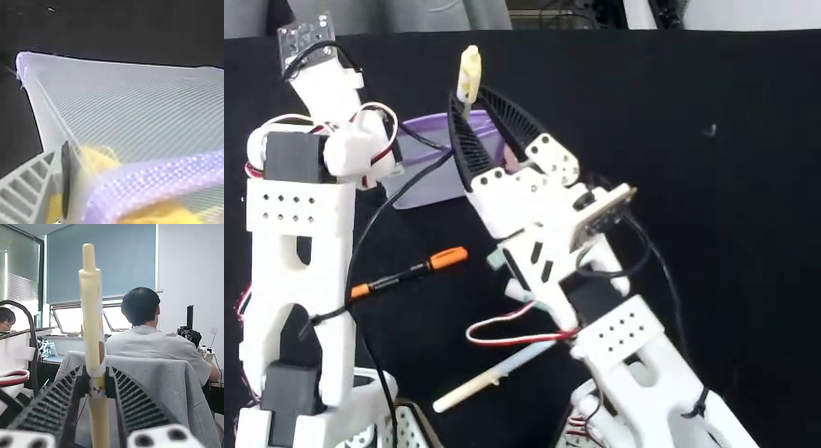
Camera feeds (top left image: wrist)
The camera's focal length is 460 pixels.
Q1. Depth ordering question: the point at (x=24, y=133) in front of the point at (x=55, y=201) relative to the camera? True or false?
A1. false

Q2. Could you check which is nearer to the camera, the point at (x=82, y=25) or the point at (x=147, y=216)?
A2. the point at (x=147, y=216)

Q3. depth of the point at (x=163, y=183)
A3. about 10.5 cm

Q4. Straight-line distance, the point at (x=24, y=133) to the point at (x=55, y=201)?
A4. about 17.5 cm

